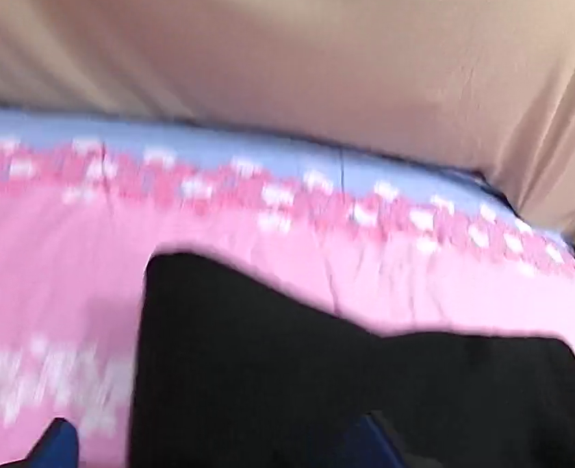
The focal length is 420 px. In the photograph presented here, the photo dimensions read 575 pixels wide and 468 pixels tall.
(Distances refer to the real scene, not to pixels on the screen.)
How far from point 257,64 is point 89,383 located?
0.370 m

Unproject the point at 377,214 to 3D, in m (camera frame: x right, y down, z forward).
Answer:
(0.109, -0.026, 0.503)

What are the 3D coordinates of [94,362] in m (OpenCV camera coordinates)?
(-0.116, 0.076, 0.227)

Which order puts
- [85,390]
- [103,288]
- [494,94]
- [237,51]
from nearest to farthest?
[85,390] < [103,288] < [237,51] < [494,94]

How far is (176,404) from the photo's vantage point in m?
0.190

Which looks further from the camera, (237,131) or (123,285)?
(237,131)

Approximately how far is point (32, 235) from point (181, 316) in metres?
0.171

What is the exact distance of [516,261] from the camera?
1.775 ft

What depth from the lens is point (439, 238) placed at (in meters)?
0.503

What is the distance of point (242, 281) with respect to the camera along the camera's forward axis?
26.6 cm

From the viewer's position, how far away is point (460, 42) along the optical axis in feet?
1.438

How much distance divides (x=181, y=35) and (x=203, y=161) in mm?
151

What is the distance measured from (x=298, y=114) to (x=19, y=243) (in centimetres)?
35.6

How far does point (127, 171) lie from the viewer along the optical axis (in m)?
0.425

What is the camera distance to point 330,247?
413 millimetres

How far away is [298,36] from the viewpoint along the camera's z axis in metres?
0.418

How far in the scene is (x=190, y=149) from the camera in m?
0.503

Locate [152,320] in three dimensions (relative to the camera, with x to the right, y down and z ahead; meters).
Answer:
(-0.077, 0.049, 0.229)

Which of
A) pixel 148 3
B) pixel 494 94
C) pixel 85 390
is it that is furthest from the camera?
pixel 494 94

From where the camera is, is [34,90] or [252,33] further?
[34,90]

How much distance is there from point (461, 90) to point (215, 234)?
1.195ft

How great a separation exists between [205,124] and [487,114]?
15.22 inches

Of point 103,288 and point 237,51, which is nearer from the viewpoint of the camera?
point 103,288
